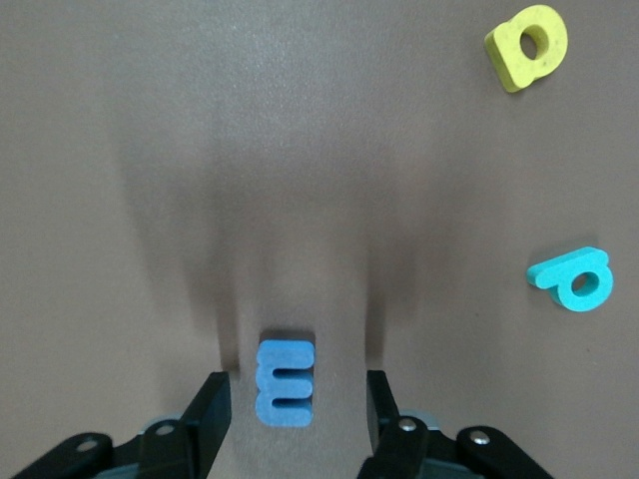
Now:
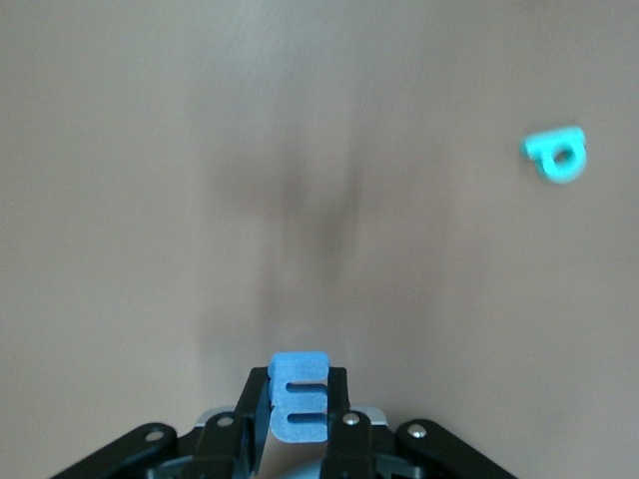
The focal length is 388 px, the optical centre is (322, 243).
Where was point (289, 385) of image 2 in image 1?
moved
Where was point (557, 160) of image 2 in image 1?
[577, 288]
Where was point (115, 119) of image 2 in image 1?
[21, 314]
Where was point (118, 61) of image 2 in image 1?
[15, 249]
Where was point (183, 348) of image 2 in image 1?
out of view
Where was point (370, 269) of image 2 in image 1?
[360, 444]
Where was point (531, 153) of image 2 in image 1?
[544, 287]
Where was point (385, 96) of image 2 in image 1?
[348, 243]
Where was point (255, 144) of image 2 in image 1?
[194, 320]
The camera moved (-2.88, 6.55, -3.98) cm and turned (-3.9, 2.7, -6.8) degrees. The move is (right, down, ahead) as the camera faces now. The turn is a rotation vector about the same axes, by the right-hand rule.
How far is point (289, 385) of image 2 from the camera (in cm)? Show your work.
Same point in image 1: it moved, so can't triangulate
Depth by eye ≈ 15.0 cm
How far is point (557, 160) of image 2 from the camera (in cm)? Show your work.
Same point in image 1: (577, 288)
Lens distortion: small
Corrected for the turn = (577, 288) rotated by (3.9, -2.7, 6.8) degrees = (545, 288)
Disparity in y = 288 − 160 = 128 px
Pixels from centre = 288 − 243 = 45 px
Depth = (focal length × move down − pixels from centre × move ahead) / disparity = (388 × 6.55 − 45 × (-3.98)) / 128 = (2541.4 − (-179.1)) / 128 = 2720.5 / 128 = 21.3 cm
